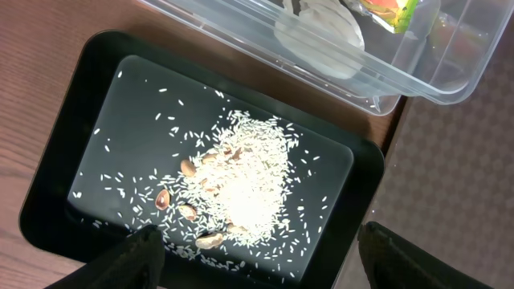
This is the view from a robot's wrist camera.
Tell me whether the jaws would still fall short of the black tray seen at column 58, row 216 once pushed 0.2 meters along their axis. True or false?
false
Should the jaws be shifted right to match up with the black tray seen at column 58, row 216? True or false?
false
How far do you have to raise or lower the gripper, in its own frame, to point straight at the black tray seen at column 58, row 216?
0.092 meters down
